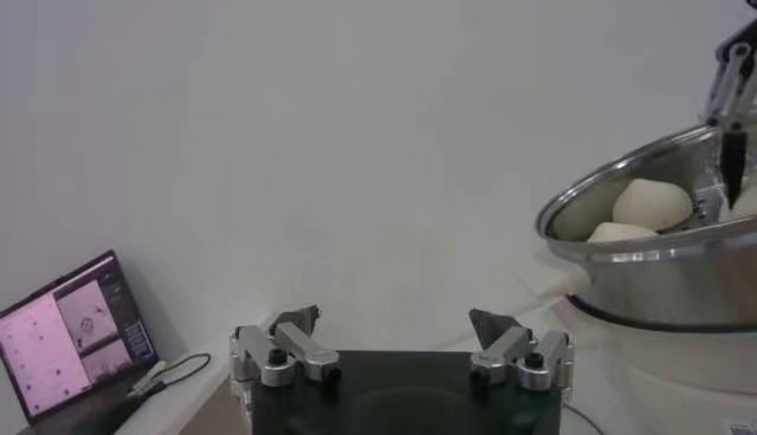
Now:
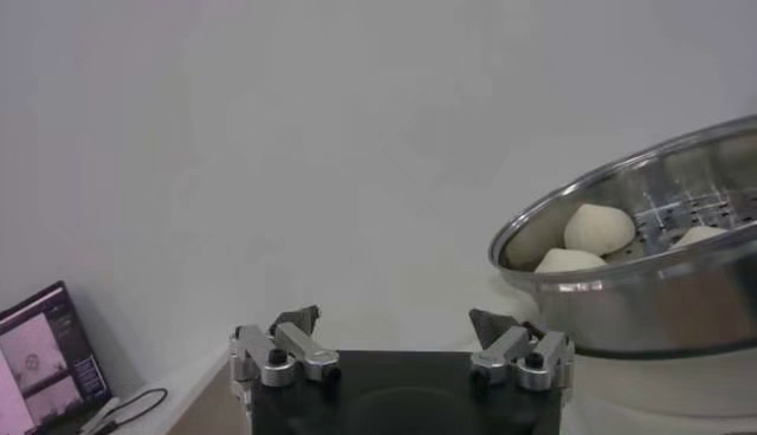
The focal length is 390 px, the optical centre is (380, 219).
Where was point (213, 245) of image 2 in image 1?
[252, 219]
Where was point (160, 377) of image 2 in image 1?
[203, 343]
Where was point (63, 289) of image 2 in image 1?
[113, 257]
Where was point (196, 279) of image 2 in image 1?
[236, 252]
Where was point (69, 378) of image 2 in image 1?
[119, 341]
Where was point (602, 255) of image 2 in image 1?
[657, 231]
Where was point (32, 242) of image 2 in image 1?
[85, 213]
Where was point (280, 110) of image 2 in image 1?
[320, 85]
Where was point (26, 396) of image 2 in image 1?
[82, 356]
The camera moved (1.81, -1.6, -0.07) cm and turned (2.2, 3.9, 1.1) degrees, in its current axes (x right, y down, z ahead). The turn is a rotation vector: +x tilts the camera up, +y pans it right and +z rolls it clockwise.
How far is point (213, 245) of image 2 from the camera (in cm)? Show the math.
Same point in image 1: (252, 219)
Lens distortion: small
Without the rotation = (252, 219) rotated by (-2.2, -3.9, -1.1) degrees = (222, 237)
Disparity in x = 222 - 213 = 9 px, too small to triangulate
Estimated depth: about 71.9 cm
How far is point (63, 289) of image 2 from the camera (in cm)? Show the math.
Same point in image 1: (113, 257)
Lens distortion: small
Without the rotation = (113, 257) rotated by (-2.2, -3.9, -1.1) degrees = (72, 280)
Disparity in x = 72 - 63 = 9 px, too small to triangulate
Estimated depth: about 73.1 cm
